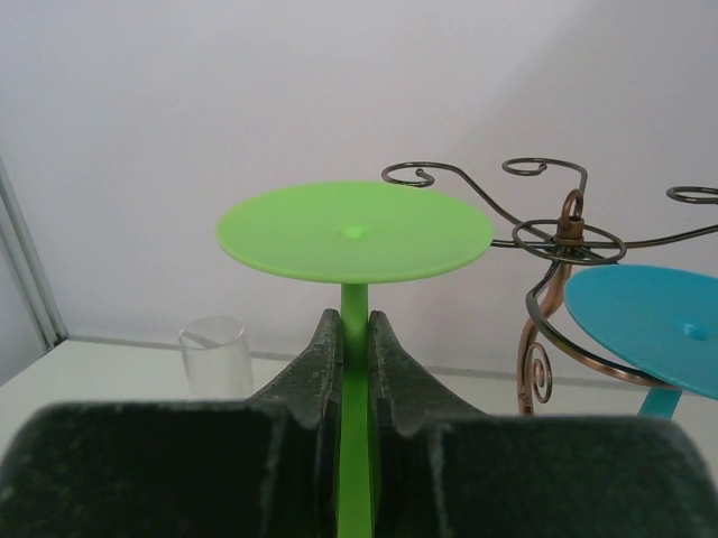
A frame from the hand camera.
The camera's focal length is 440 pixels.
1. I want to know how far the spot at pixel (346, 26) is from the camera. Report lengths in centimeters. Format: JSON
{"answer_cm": 49.2}
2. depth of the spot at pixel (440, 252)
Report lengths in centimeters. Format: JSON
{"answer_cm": 10.3}
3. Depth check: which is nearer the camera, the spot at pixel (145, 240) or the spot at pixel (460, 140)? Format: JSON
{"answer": "spot at pixel (460, 140)"}
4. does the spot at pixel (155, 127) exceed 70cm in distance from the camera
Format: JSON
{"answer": false}
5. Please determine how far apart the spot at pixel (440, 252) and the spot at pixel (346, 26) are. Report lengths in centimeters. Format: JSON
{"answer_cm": 47.6}
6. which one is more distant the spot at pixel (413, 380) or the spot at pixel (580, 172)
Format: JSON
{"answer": "spot at pixel (580, 172)"}
